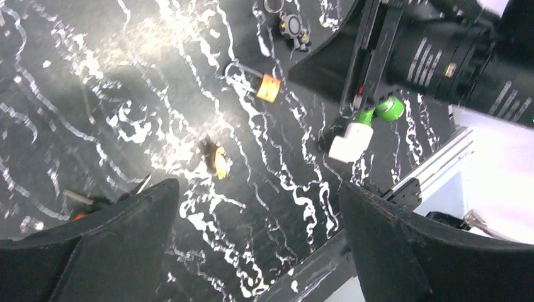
1. how long is the padlock at (269, 86) actually, not in the image
Options: 3.2cm | 7.1cm | 15.5cm
7.1cm
2. With the gripper opened to 4cm, will the padlock at (269, 86) fit between the fingers?
Options: No | Yes
Yes
